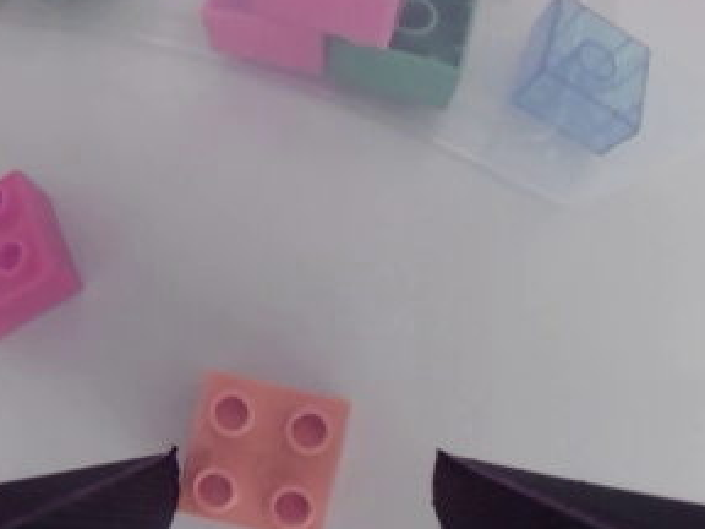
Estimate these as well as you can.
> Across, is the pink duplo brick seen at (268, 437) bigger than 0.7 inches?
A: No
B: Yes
B
